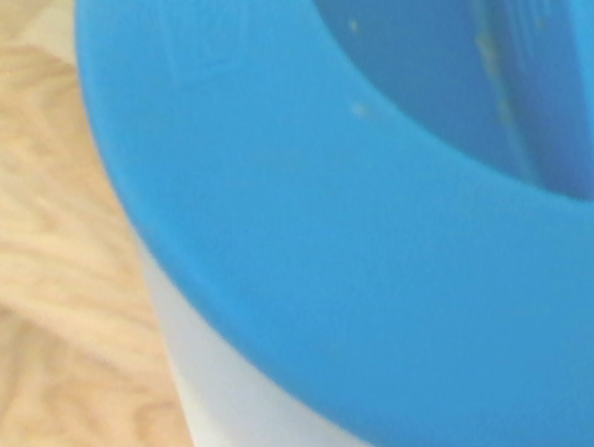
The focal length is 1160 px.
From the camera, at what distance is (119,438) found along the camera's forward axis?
41.4cm

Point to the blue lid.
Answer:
(514, 112)

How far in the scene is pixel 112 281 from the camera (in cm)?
44.2

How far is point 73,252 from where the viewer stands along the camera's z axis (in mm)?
448

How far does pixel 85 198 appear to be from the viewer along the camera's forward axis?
0.458 metres

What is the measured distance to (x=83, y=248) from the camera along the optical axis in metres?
0.448

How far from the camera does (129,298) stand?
1.437 feet

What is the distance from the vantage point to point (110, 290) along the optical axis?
44.0 centimetres

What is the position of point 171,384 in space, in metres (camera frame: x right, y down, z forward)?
(-0.045, 0.057, 0.422)

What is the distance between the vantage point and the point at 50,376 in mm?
426
